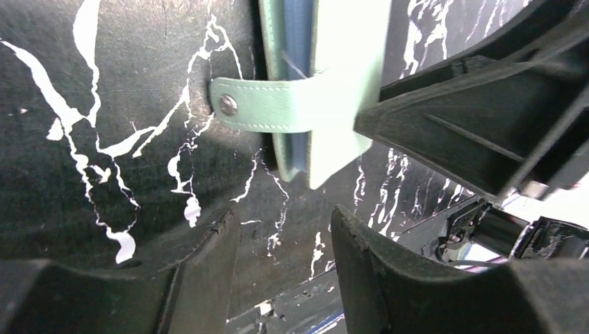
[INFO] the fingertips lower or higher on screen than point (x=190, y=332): Higher
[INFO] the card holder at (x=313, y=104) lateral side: Right
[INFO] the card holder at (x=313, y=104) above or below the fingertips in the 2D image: Above
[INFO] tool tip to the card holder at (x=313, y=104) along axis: 20 mm
